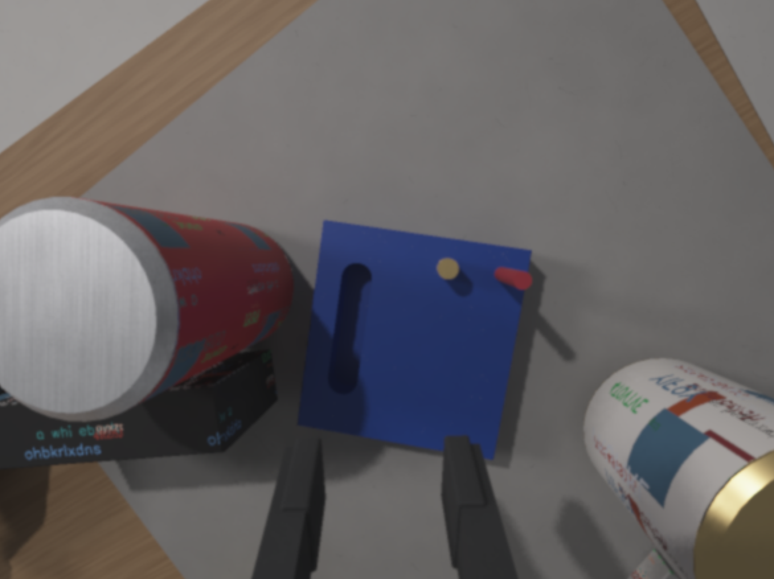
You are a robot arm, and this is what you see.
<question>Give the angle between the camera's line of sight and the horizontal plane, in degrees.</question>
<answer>83</answer>
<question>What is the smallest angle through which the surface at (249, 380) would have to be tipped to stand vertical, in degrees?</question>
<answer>0</answer>
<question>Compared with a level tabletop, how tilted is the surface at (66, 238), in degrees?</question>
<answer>0</answer>
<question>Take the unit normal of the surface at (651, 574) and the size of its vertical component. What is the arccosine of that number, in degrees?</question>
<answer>90</answer>
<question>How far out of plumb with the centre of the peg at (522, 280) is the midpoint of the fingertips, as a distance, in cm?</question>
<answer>6.4</answer>
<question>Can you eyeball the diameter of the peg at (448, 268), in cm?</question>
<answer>0.9</answer>
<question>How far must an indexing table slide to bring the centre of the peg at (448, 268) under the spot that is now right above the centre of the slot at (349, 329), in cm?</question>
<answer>5.5</answer>
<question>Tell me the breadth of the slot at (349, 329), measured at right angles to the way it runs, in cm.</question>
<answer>1.5</answer>
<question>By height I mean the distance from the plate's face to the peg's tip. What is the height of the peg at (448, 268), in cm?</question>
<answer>1.6</answer>
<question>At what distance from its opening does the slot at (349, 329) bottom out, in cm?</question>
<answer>1.7</answer>
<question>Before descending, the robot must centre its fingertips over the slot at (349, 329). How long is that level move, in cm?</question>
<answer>3.3</answer>
